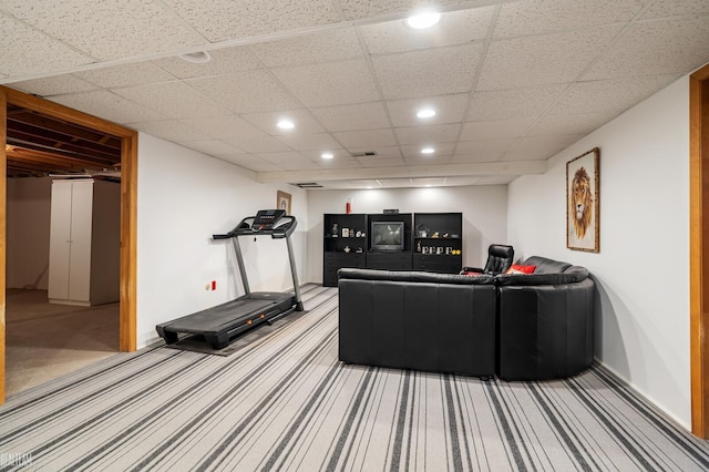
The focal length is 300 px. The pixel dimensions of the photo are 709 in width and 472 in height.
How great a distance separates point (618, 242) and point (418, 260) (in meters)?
4.36

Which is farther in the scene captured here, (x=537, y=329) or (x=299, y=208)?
(x=299, y=208)

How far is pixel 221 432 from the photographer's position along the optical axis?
6.35ft

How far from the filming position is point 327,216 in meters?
7.75

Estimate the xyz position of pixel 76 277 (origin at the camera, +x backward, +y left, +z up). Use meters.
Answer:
(-5.36, 4.96, -0.74)

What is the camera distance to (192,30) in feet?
4.90

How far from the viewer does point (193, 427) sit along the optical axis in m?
1.99

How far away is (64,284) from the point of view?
17.8ft

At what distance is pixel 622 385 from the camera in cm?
260

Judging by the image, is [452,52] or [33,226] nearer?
[452,52]

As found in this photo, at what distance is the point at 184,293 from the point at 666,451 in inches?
185

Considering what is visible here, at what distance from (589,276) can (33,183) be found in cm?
1043

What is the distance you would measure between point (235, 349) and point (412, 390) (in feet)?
6.60

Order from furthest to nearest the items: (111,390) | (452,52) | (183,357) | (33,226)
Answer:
(33,226) → (183,357) → (111,390) → (452,52)

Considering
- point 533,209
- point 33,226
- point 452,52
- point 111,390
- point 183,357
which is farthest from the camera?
point 33,226

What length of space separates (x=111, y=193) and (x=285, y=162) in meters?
3.61

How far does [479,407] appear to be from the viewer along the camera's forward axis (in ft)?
7.36

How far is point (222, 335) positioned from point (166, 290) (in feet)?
3.40

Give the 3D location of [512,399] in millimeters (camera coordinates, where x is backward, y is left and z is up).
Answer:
(-2355, -1240, -1284)

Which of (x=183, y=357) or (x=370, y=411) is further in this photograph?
(x=183, y=357)

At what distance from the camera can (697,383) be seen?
1961 millimetres

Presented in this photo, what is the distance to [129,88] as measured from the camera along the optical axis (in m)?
2.35

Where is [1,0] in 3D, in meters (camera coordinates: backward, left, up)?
(-1.32, 1.56, 1.04)
